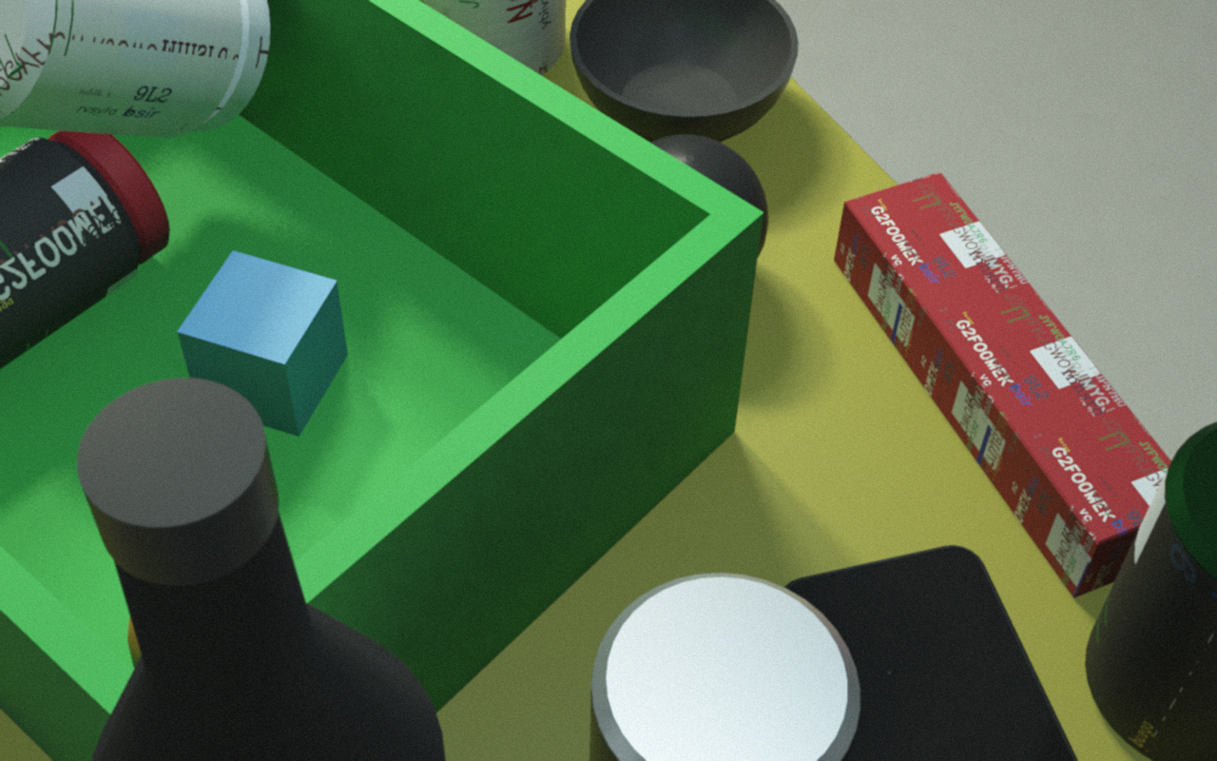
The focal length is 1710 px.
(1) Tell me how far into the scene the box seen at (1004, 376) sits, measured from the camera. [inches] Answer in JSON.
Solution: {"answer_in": 25}
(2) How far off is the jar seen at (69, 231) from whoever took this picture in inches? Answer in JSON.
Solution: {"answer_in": 25}
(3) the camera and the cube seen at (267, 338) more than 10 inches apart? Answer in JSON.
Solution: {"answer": true}
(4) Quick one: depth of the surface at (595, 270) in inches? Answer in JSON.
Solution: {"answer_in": 25}
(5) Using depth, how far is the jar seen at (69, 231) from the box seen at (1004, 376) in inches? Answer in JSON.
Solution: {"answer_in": 14}
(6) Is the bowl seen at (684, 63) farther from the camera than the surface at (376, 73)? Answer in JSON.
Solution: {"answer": true}
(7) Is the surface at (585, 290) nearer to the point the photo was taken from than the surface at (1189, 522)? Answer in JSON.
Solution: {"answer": false}
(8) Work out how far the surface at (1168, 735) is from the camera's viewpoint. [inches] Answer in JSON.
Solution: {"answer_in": 22}
